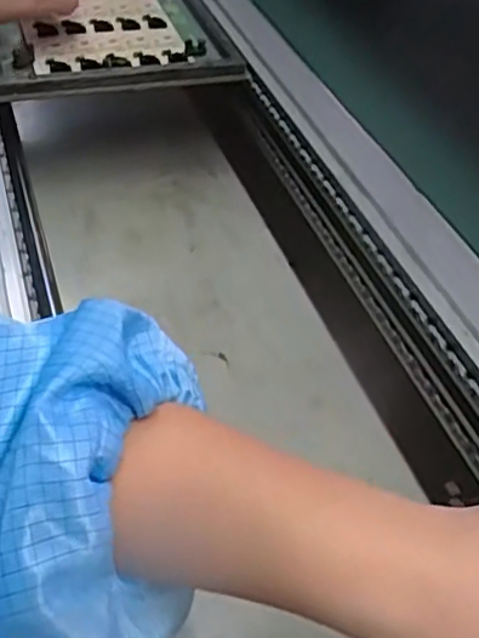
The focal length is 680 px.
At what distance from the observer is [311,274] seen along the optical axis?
0.533 m

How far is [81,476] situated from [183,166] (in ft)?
1.553

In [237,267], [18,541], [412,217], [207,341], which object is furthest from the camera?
[237,267]

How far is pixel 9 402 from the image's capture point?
22.2 centimetres

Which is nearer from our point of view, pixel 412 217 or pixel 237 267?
pixel 412 217

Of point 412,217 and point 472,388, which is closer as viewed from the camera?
point 472,388

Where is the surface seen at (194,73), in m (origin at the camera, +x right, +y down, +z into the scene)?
(-0.036, -0.195, 0.527)

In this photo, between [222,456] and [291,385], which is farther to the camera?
[291,385]

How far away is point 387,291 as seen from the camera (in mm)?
414

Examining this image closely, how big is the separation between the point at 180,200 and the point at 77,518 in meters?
0.425

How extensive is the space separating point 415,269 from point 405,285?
0.43 inches

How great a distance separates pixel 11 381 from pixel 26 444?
0.113 ft

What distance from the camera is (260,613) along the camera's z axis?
1.204 feet

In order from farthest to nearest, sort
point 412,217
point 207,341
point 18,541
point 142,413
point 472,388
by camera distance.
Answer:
point 207,341 → point 412,217 → point 472,388 → point 142,413 → point 18,541

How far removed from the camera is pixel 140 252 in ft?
1.777

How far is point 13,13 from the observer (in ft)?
1.608

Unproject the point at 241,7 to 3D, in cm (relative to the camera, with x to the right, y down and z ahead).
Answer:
(0.2, -28.3, 60.0)

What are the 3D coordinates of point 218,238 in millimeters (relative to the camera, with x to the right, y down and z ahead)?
(-18, -68, 561)

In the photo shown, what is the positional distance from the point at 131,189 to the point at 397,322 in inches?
11.46

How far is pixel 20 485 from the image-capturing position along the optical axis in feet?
0.644

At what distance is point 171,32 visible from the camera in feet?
1.861

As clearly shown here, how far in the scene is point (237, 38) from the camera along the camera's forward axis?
0.571 m

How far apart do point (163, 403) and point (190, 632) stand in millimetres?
177
